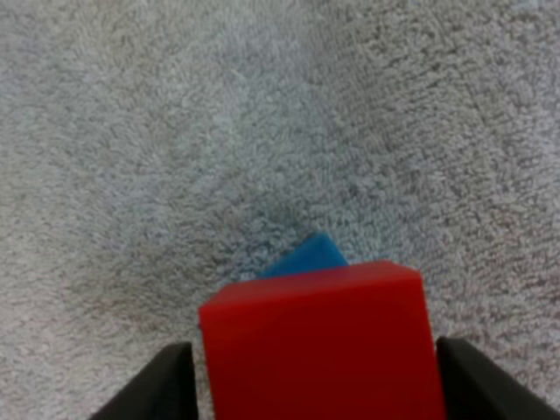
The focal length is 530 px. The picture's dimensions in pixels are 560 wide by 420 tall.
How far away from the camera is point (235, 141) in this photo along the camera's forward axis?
0.539ft

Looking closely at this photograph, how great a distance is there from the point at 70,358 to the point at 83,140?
68mm

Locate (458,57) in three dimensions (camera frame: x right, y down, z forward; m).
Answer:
(0.051, -0.048, 0.160)

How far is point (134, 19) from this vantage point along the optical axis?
0.536 ft

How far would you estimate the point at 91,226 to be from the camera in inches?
6.57

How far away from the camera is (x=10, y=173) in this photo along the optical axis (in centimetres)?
16.7

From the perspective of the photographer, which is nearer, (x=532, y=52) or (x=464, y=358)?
(x=464, y=358)

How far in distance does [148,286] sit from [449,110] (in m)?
0.107

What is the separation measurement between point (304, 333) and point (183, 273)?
0.248ft

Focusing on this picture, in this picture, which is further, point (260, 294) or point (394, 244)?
point (394, 244)

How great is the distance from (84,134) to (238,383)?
10.2 cm

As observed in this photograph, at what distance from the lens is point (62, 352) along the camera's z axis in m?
0.169

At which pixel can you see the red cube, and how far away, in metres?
[320,341], 0.100 metres

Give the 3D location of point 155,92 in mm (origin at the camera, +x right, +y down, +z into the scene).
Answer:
(-40, -39, 164)

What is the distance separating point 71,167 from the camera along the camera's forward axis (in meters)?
0.166

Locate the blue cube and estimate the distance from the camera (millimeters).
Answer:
(306, 255), 139 millimeters

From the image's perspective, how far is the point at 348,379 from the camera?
0.326 ft

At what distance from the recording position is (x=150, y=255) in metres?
0.167
